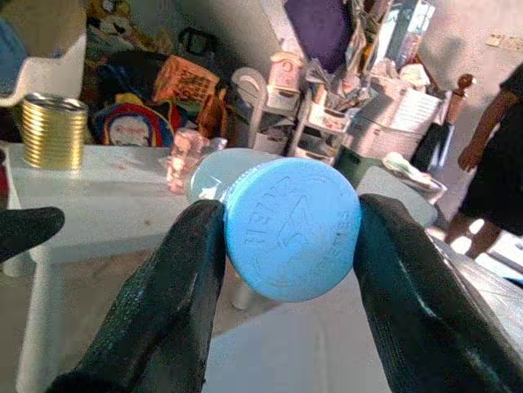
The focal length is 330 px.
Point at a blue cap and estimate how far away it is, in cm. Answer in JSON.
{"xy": [292, 223], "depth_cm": 8.8}
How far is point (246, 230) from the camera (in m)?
0.087
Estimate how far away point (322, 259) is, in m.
0.090
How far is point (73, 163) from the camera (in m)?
0.910
